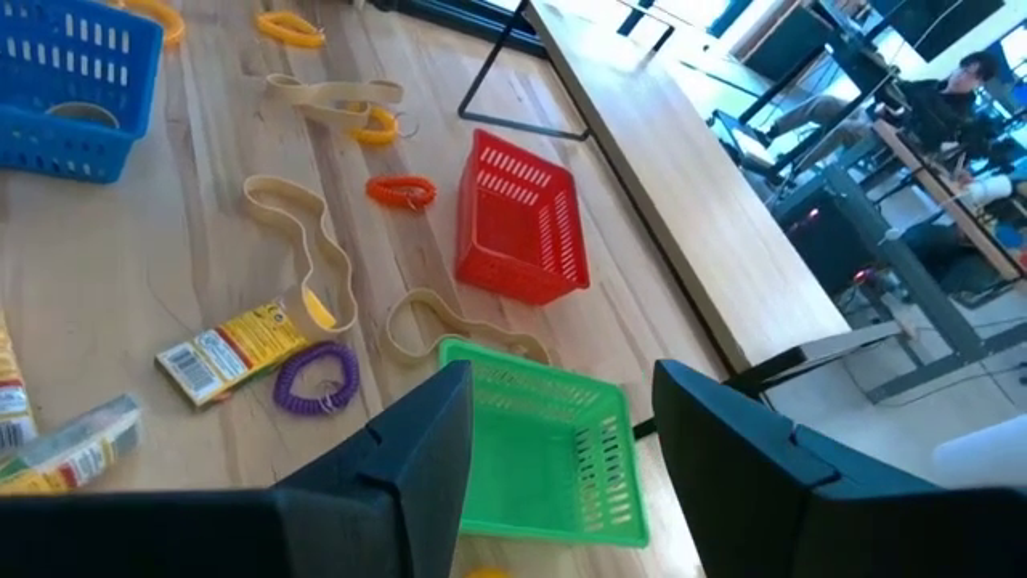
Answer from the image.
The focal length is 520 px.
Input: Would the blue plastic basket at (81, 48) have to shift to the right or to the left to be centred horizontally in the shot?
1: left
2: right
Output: 2
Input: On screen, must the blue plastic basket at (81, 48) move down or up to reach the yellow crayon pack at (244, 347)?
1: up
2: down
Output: 2
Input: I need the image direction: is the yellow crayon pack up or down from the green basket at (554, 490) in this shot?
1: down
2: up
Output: 2
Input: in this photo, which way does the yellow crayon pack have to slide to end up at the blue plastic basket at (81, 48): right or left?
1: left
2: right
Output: 1
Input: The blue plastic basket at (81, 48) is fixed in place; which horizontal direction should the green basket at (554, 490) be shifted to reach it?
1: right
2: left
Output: 2
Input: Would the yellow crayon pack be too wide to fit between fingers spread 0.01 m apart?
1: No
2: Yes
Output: 2
